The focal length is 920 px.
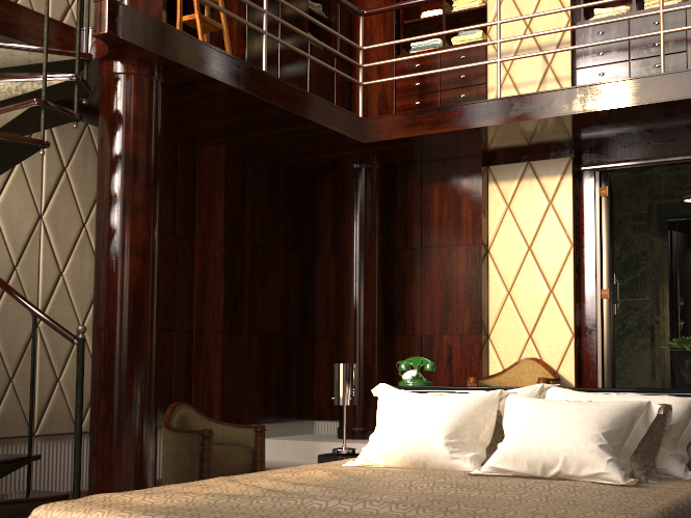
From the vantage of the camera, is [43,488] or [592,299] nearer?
[43,488]

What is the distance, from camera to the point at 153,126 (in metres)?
4.51

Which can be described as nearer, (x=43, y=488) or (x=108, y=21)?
(x=108, y=21)

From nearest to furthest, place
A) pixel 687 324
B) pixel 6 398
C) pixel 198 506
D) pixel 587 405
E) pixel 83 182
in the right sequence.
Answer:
1. pixel 198 506
2. pixel 587 405
3. pixel 6 398
4. pixel 83 182
5. pixel 687 324

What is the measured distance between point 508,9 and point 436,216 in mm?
1500

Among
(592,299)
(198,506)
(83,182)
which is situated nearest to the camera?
(198,506)

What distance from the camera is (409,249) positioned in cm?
648

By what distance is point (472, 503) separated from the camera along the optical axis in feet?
7.65

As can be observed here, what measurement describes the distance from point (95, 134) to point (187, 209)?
0.85m

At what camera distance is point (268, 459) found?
20.1 ft

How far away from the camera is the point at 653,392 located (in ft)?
11.2

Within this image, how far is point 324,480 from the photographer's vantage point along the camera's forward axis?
286 cm

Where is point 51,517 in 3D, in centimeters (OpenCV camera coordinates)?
(-74, 65, 232)

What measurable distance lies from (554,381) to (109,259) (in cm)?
270

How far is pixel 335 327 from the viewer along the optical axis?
6.72 meters

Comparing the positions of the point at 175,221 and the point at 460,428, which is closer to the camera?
the point at 460,428

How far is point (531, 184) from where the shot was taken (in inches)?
242

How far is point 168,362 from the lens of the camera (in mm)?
5844

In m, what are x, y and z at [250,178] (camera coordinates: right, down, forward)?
(-0.63, -0.54, 6.28)

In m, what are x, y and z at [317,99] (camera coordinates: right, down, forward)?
(-0.16, -0.95, 5.56)

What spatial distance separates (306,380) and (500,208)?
1872 mm

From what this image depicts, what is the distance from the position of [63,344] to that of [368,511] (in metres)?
3.37

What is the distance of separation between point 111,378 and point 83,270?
1.20 meters
